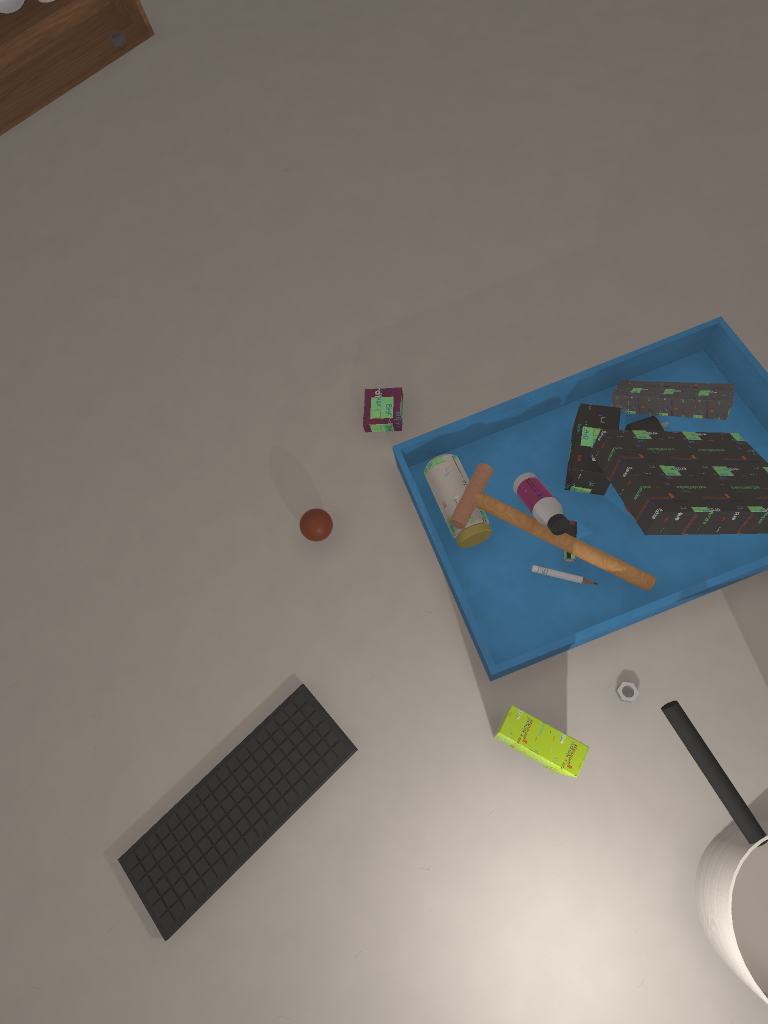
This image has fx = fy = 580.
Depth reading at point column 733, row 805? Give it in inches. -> 26.5 inches
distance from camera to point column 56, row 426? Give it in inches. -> 46.8 inches
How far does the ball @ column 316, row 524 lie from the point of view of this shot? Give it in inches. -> 37.8 inches
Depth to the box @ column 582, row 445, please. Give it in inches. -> 36.2 inches
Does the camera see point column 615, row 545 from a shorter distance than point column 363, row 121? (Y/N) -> Y
